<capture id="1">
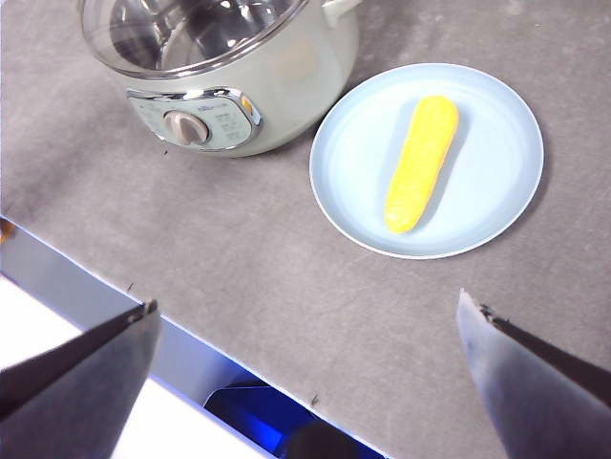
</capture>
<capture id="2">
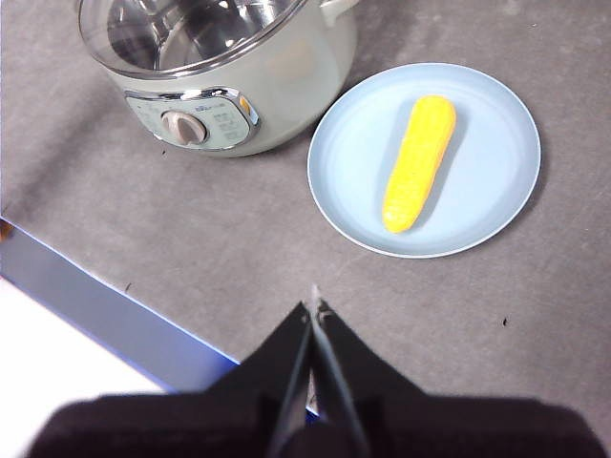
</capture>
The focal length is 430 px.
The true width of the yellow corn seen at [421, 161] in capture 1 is 0.036 m.
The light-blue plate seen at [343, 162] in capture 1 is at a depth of 0.420 m.
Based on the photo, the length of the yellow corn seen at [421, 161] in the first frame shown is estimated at 0.130 m.
